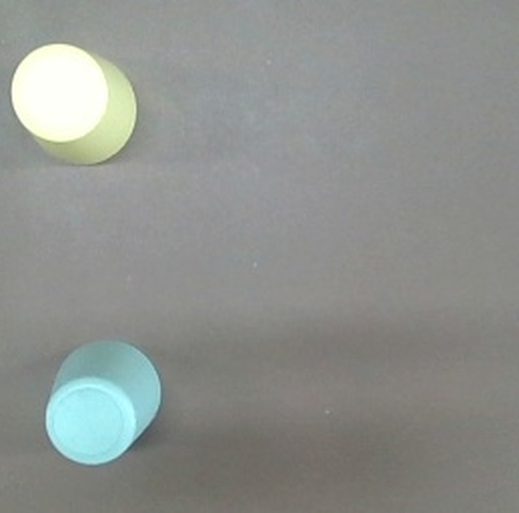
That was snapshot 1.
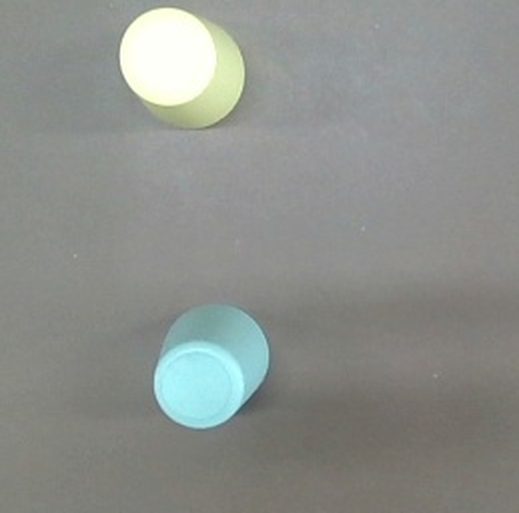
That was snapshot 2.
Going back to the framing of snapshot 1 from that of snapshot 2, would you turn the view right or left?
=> right
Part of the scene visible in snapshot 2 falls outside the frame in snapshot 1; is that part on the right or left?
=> left
